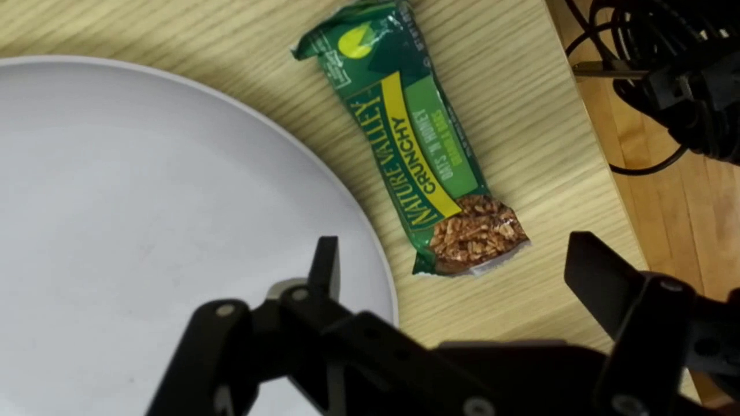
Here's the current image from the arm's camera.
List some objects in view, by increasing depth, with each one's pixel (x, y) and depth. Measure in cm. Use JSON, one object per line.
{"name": "green granola bar", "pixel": [374, 54], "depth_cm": 15.7}
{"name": "white oval plate", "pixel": [134, 198], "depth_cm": 19.7}
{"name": "black cable bundle", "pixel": [650, 35], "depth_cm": 28.1}

